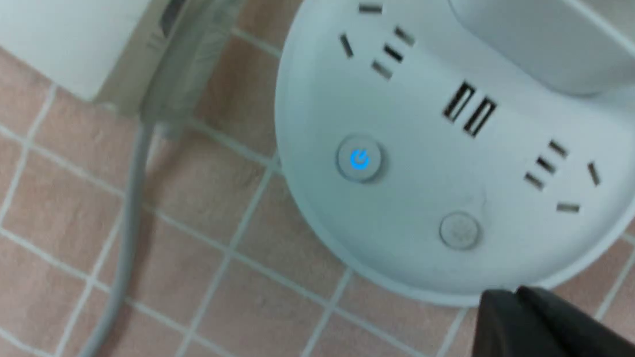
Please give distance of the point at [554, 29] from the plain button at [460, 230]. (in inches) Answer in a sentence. I'd say 2.8 inches.
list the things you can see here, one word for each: device, buttons, slots, cable, box, tiles, gripper
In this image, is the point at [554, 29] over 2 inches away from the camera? Yes
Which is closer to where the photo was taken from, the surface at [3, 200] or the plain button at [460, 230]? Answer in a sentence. That's the plain button at [460, 230].
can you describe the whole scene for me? a rounded white device with two round buttons and several dark slots sits on a brownish tiled surface with pale grout lines. to the left there's a boxy white object with a grey cable coming down from it. a dark gripper tip pokes in at the bottom right.
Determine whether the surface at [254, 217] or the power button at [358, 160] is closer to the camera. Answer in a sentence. It looks like the power button at [358, 160] is nearer.
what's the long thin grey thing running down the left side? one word cable
